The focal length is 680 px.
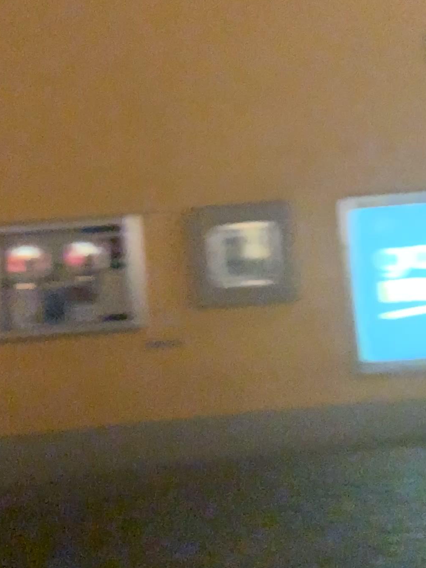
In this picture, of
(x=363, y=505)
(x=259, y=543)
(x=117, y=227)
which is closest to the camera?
(x=259, y=543)

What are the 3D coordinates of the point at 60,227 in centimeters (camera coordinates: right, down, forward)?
(-106, -39, 472)

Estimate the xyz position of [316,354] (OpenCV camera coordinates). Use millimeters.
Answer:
(739, 499, 4965)

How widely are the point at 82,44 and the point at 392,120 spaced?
7.47 ft

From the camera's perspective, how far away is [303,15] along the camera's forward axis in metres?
4.88

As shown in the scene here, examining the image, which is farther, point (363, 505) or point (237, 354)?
point (237, 354)

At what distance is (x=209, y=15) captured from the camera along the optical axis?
188 inches

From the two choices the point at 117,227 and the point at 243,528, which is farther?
the point at 117,227

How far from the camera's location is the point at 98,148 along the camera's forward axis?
473cm

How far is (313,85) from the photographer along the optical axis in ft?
16.0

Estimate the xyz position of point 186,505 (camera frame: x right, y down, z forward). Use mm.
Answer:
(-156, 1303, 4122)

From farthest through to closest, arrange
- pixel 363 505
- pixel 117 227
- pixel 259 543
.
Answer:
pixel 117 227
pixel 363 505
pixel 259 543

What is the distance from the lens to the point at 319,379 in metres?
4.99

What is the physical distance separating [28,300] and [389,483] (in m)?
2.61

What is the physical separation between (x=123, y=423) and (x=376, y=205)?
238 cm

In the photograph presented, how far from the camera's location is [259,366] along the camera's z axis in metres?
4.93

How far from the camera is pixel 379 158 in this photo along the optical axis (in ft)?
16.1

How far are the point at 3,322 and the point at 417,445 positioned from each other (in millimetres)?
2926

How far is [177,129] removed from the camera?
477cm

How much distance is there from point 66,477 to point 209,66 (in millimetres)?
3004

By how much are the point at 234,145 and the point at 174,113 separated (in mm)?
481

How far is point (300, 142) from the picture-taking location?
4866 mm

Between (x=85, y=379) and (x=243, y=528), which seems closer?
(x=243, y=528)
